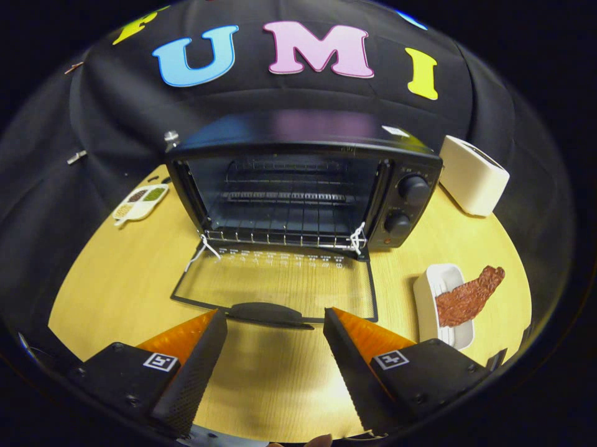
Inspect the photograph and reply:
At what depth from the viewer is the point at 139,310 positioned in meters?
0.229

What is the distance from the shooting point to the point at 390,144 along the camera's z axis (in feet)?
0.639

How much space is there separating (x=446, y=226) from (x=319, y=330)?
1.135 feet

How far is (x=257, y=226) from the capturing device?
313 millimetres

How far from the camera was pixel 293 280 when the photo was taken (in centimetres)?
27.8

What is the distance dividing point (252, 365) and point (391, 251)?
281 mm

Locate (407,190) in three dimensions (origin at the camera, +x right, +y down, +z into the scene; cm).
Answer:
(12.7, -4.4, 21.0)

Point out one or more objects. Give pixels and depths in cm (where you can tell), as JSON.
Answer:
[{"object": "black toaster oven", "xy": [306, 187]}, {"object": "white toaster", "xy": [472, 176]}, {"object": "small white dish", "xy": [427, 308], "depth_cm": 20.4}, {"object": "table", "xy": [119, 292], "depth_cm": 24.9}]

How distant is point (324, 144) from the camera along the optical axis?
0.188 metres

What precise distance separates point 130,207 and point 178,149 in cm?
38.2

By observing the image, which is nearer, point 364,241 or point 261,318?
point 261,318

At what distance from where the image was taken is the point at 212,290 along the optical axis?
10.43 inches

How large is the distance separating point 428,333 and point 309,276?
0.645ft

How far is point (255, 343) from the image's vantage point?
20.9 cm

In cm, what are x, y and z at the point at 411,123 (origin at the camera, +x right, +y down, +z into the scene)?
(46.4, -45.4, 62.3)

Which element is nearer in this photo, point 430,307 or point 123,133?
point 430,307

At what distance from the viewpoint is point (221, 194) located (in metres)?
0.344
